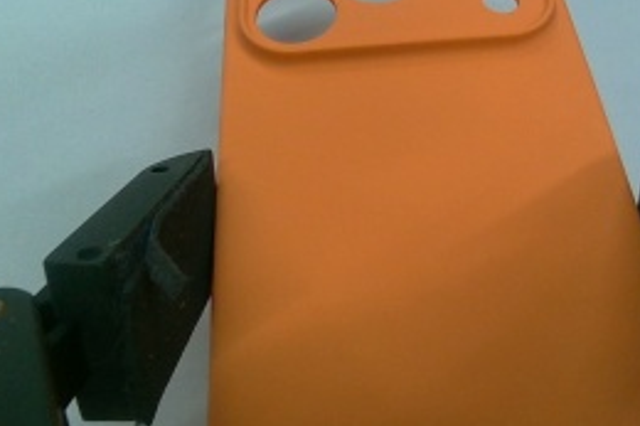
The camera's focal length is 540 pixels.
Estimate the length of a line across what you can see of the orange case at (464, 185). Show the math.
True size ≈ 6.8 cm
Endpoints: (220, 185), (626, 185)
Size in the image = 626 - 220 = 406 px
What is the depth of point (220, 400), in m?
0.076
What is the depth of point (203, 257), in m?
0.085
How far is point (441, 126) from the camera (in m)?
0.094
